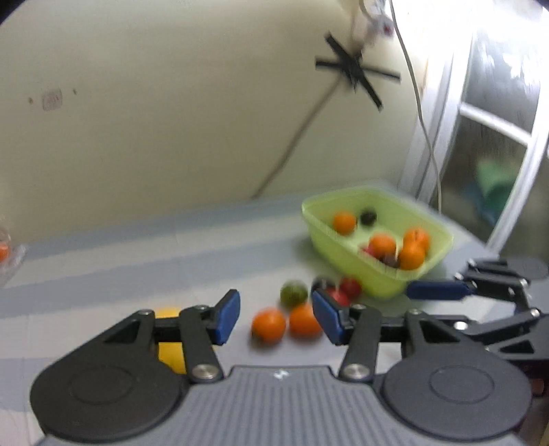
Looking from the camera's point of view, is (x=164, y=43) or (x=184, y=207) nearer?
(x=164, y=43)

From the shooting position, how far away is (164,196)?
1.270ft

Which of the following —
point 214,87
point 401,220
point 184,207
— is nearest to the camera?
point 214,87

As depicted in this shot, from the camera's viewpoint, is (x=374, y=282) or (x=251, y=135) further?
(x=251, y=135)

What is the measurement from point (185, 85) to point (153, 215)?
8.49 inches

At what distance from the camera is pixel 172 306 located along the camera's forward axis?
239mm

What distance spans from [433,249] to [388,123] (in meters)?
0.352

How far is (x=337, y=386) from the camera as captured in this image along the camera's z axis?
52 mm

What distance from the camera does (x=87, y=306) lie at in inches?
8.50

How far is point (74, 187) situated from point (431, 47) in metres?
0.824

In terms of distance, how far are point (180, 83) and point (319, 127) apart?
26.7 cm

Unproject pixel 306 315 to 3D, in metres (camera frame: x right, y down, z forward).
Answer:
(0.023, 0.071, 0.218)

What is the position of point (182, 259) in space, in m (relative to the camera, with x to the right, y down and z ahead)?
(-0.122, 0.031, 0.304)

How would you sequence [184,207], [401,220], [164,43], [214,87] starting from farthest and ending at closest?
1. [184,207]
2. [401,220]
3. [214,87]
4. [164,43]

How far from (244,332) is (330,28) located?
1.590ft

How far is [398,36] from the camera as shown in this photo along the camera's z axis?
284 mm

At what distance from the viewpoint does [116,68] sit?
0.239 meters

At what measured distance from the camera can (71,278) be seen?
24.2cm

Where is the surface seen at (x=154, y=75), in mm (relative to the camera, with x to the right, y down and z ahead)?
(-175, -221, 274)

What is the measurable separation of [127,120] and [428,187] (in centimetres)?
72.0

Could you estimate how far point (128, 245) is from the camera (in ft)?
1.038

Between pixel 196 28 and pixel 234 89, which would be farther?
pixel 234 89

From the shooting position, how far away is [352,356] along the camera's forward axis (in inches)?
2.59
